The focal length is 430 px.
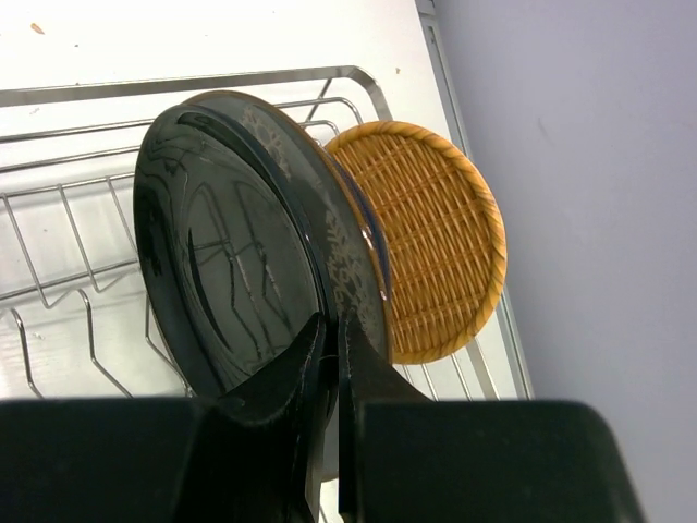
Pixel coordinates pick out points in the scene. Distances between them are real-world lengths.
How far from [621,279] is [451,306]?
252 mm

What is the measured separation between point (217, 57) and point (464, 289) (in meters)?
0.301

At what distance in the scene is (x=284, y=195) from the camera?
0.457ft

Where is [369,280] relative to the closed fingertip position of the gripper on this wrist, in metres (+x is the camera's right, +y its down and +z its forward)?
(0.012, -0.014, -0.004)

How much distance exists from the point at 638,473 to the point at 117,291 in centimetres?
53.6

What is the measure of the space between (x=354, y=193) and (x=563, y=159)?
397mm

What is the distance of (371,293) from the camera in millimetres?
146

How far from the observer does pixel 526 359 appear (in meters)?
0.543

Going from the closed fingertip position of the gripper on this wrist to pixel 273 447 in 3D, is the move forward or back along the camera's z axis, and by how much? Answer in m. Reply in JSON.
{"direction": "back", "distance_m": 0.102}

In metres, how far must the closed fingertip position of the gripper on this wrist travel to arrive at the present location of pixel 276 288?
0.034

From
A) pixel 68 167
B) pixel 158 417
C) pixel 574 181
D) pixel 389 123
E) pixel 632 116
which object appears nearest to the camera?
pixel 158 417

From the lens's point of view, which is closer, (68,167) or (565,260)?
(68,167)

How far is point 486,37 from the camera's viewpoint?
52.9cm

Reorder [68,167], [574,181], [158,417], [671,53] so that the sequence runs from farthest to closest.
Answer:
[574,181] > [671,53] > [68,167] > [158,417]

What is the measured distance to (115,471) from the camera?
1.23 inches

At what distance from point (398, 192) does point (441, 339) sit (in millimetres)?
109

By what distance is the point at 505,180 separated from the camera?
0.532 metres

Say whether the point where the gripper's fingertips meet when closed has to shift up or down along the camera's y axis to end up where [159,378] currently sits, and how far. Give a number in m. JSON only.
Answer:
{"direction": "down", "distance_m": 0.064}

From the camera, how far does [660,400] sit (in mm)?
425

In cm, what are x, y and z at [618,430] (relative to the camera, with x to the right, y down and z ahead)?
(29.2, 18.1, 46.4)

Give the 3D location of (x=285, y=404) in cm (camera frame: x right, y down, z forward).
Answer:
(-1.1, 2.3, 7.1)

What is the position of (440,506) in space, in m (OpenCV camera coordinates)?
(0.006, 0.017, 0.030)

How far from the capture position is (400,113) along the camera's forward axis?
0.484 meters

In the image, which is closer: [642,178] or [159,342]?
[159,342]

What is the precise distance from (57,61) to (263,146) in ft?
0.935

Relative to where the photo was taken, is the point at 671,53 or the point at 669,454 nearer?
the point at 671,53

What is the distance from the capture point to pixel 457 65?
0.567 m
